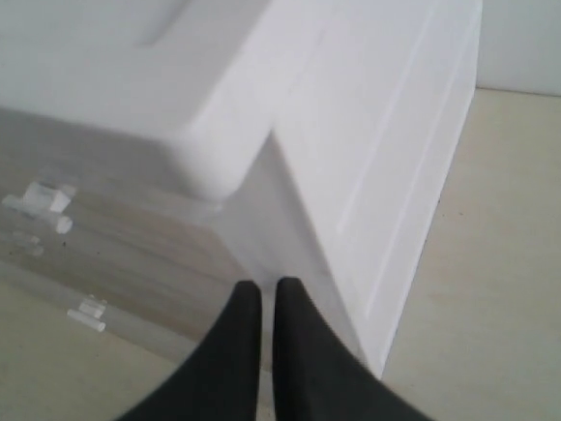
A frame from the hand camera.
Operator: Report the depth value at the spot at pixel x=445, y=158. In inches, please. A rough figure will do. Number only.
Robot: 12
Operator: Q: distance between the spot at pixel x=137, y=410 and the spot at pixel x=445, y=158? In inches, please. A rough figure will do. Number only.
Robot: 11
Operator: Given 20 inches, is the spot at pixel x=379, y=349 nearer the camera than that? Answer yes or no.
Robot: yes
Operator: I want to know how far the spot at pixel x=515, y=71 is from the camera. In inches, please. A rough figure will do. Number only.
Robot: 13
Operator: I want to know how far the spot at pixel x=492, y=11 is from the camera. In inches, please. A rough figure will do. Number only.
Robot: 12
